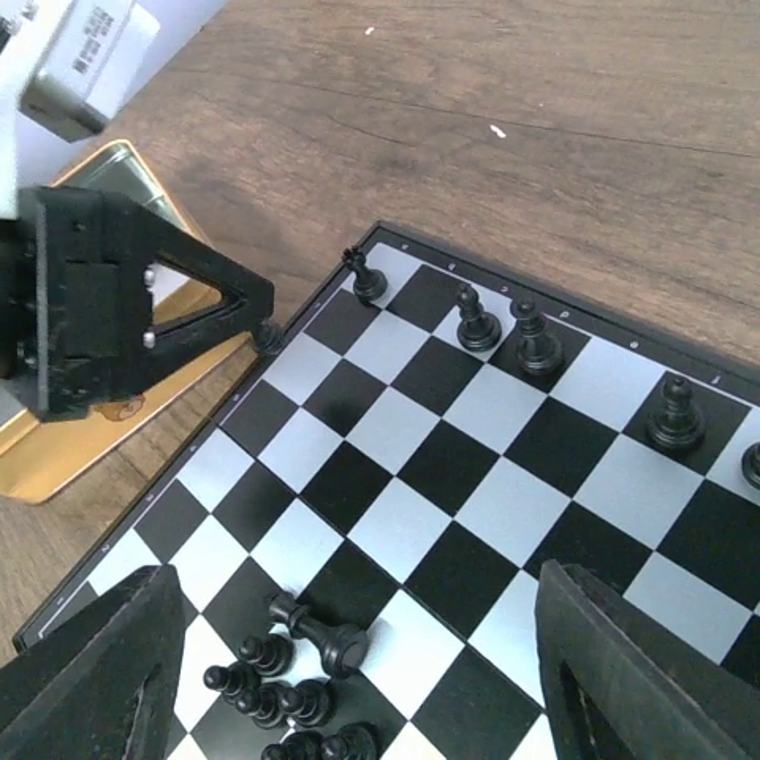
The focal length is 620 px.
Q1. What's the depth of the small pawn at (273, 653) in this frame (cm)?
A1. 23.1 cm.

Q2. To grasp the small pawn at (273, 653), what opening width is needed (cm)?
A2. 1.5 cm.

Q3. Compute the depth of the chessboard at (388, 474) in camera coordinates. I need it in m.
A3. 0.259 m.

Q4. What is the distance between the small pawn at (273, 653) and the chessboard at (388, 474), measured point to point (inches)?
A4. 3.3 in.

